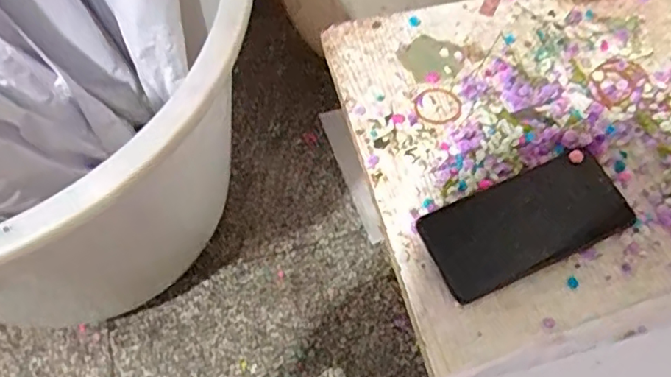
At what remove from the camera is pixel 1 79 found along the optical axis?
70.1 centimetres

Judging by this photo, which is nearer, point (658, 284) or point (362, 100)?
point (658, 284)

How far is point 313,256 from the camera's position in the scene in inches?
43.88

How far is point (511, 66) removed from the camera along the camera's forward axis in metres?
0.550

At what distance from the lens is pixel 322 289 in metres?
1.081

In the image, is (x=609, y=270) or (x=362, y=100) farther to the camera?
(x=362, y=100)

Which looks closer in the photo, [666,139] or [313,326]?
[666,139]

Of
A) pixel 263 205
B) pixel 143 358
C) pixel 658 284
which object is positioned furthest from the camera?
pixel 263 205

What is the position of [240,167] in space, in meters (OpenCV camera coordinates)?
(-0.202, -0.044, 1.216)

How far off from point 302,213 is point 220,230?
6.54 inches

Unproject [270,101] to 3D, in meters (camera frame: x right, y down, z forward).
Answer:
(-0.148, -0.199, 1.311)

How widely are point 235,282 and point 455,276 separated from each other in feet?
2.368

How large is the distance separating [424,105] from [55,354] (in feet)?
2.803

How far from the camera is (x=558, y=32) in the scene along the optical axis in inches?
22.47

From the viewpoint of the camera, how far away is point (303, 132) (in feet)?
4.152

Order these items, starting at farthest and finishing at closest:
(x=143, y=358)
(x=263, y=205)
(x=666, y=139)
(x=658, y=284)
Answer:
(x=263, y=205), (x=143, y=358), (x=666, y=139), (x=658, y=284)

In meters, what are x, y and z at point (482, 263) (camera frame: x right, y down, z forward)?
(0.113, 0.057, 0.441)

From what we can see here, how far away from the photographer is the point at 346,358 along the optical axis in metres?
1.026

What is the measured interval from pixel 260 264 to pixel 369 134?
0.656 metres

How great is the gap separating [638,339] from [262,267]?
77.6cm

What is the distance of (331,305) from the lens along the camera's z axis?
1068 millimetres

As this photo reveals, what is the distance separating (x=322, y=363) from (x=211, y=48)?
24.82 inches

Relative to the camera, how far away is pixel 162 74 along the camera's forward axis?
2.910ft
